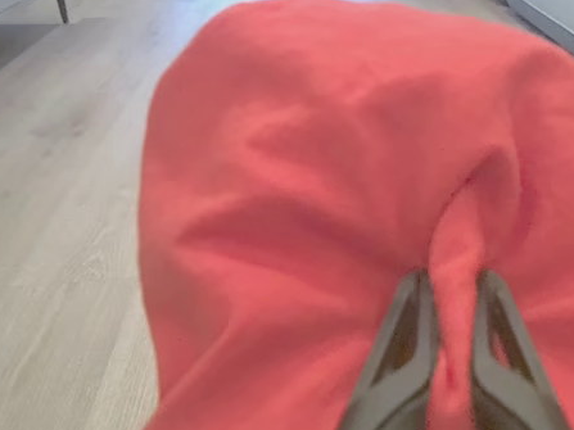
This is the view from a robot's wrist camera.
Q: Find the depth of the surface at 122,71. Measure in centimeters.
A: I'd say 202.9 centimeters.
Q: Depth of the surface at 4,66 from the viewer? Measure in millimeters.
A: The depth is 2127 millimeters.
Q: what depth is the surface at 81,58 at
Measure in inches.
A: Maybe 85.1 inches.
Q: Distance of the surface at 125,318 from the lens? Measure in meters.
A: Close to 0.982 meters.
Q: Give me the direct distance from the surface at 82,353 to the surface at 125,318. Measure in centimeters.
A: Straight line: 7.6 centimeters.
